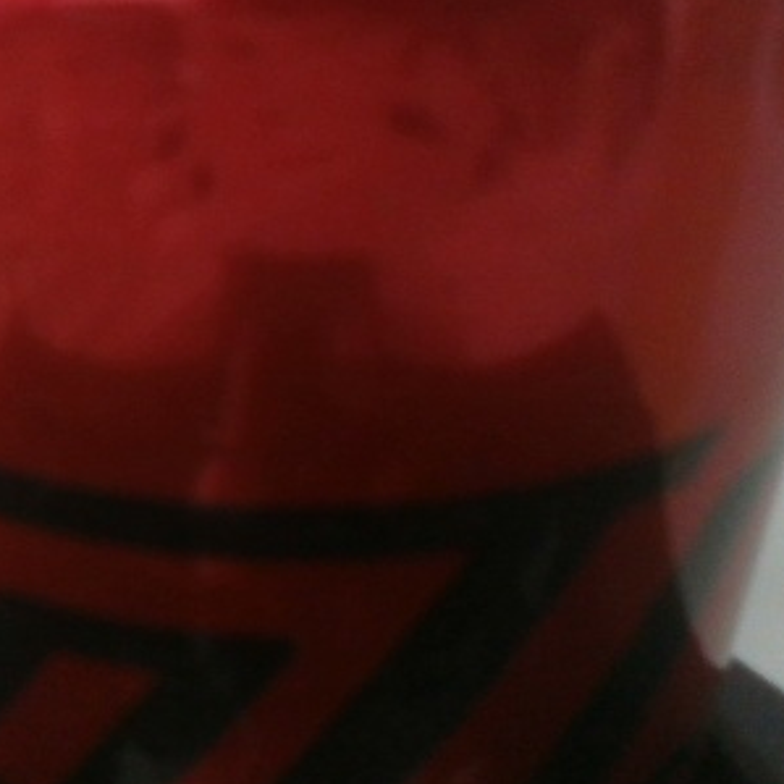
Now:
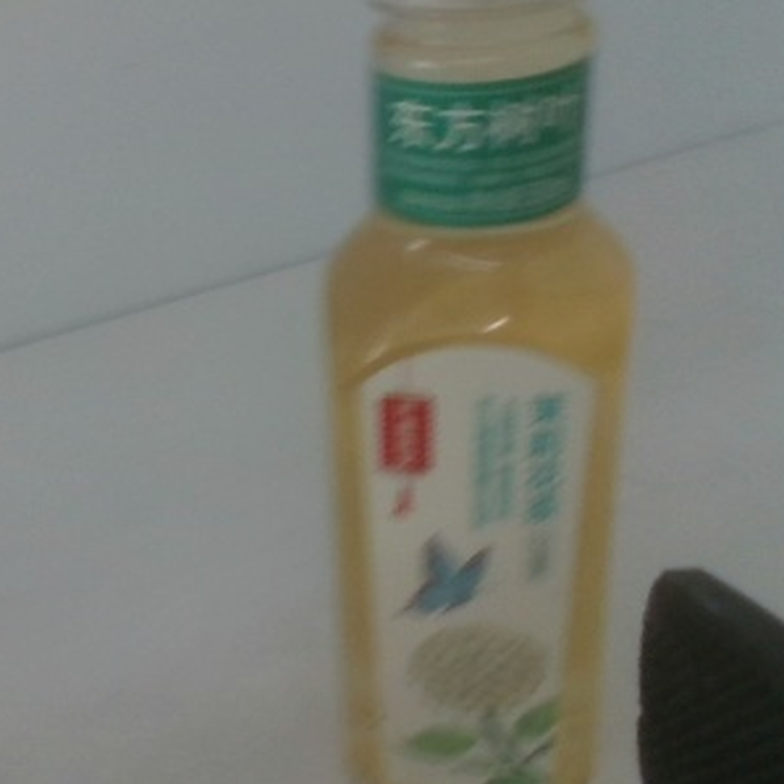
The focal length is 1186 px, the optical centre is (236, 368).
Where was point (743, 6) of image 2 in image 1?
out of view
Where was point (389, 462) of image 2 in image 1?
out of view
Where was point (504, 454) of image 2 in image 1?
out of view
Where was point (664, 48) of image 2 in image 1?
out of view
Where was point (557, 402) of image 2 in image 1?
out of view
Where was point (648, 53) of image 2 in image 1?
out of view
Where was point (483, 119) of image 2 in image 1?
out of view
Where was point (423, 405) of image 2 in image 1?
out of view
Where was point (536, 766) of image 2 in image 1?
out of view
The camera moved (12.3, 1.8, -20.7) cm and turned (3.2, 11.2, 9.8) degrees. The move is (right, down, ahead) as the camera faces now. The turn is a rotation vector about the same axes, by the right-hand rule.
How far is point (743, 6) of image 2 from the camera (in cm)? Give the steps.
Same point in image 1: out of view, so can't triangulate
Estimated depth ~ 62.4 cm
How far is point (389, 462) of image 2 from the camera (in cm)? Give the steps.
Same point in image 1: out of view, so can't triangulate
Estimated depth ~ 23.8 cm
